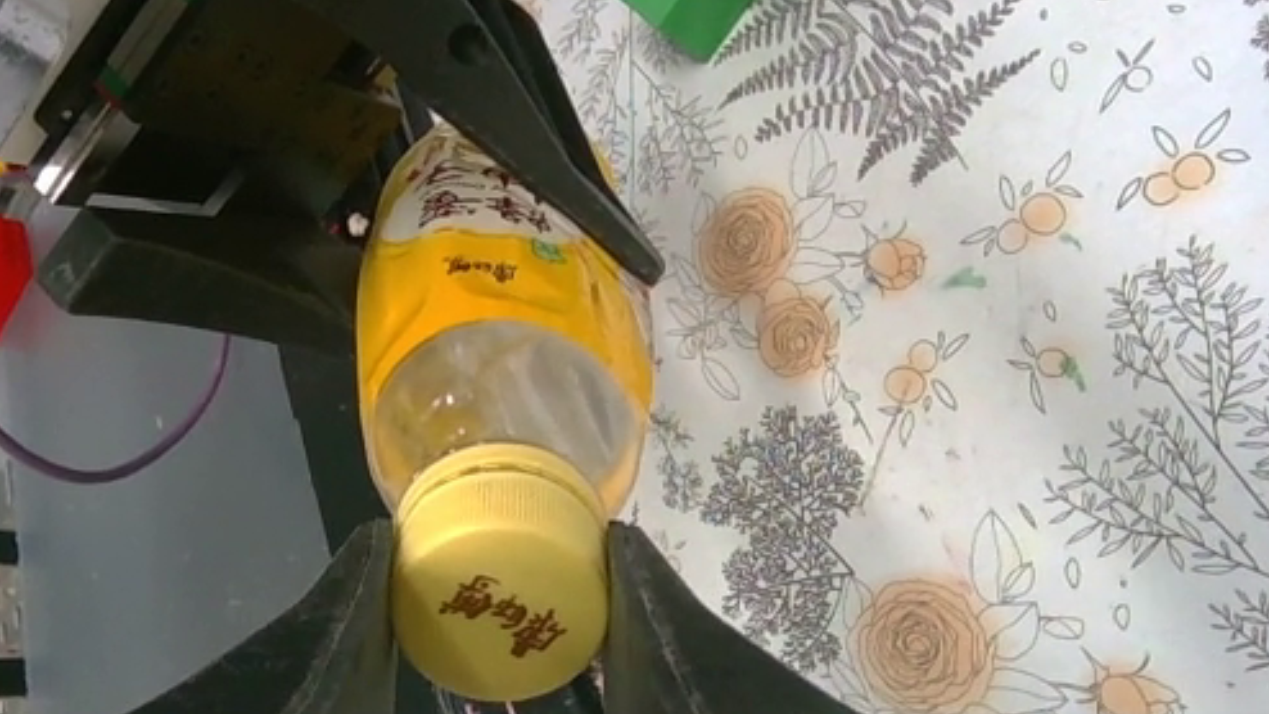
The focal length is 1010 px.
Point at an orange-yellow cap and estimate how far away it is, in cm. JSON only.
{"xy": [502, 530], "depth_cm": 12.9}
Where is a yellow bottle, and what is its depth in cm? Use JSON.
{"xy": [502, 332], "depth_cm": 17.7}
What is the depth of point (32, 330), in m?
0.848
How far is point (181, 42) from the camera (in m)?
0.184
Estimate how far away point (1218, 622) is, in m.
0.241
